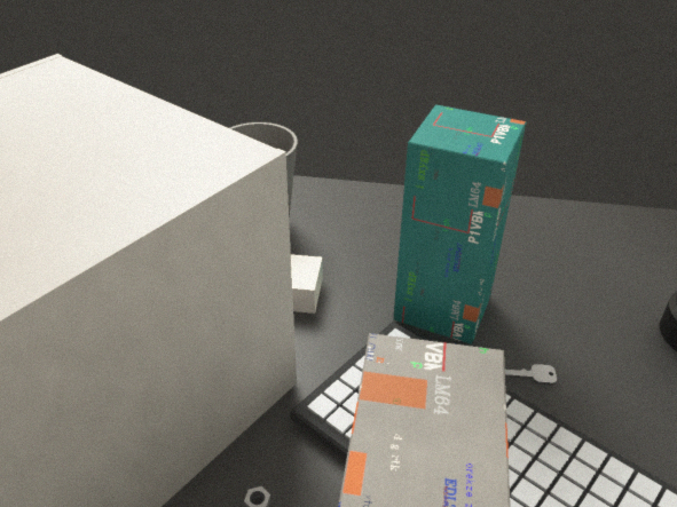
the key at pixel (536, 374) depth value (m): 0.553
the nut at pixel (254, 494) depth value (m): 0.463
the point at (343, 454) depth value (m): 0.486
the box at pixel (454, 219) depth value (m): 0.513
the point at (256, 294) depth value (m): 0.447
